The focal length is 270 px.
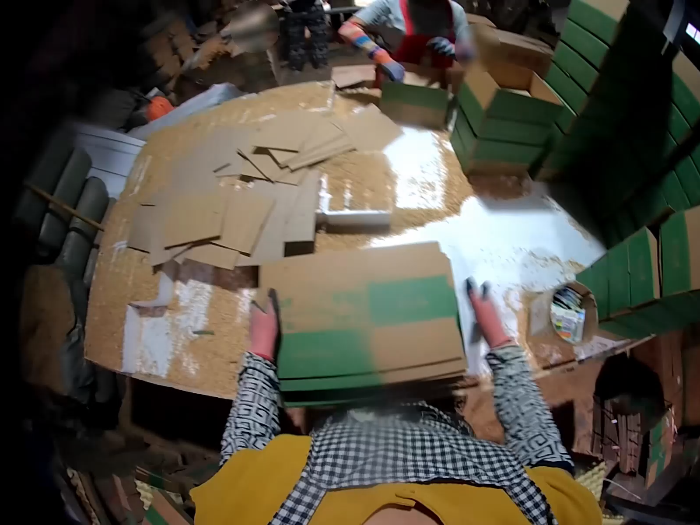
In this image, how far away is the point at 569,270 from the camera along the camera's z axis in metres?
0.665

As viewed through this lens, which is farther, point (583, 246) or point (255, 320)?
point (583, 246)

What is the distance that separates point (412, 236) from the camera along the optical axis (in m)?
0.745

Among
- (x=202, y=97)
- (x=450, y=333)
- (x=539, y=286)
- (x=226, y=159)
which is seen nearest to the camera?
(x=450, y=333)

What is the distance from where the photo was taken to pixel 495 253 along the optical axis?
704 millimetres

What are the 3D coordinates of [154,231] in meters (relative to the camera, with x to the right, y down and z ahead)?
(-0.673, -0.110, 0.734)

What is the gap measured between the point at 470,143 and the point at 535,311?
0.536 metres

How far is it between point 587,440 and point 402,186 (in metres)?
1.793

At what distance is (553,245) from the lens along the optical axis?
2.293ft

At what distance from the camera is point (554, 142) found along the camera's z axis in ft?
2.018

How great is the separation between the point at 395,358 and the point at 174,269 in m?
0.759

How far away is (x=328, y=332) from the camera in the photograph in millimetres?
546

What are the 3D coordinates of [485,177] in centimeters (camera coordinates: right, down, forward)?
(45.8, -30.0, 80.5)

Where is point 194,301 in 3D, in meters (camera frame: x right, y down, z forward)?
(-0.497, 0.119, 0.742)

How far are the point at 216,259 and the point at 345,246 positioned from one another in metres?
0.372

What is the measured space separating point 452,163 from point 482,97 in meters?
0.297

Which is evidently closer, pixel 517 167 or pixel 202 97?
pixel 517 167

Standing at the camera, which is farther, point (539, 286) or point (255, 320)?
point (539, 286)

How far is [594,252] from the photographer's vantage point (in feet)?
2.241

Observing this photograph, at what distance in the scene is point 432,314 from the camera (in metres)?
0.544

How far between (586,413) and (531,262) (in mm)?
1249

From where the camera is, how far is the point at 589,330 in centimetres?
48.5

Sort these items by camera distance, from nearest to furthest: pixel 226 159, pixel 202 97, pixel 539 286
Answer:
1. pixel 539 286
2. pixel 226 159
3. pixel 202 97
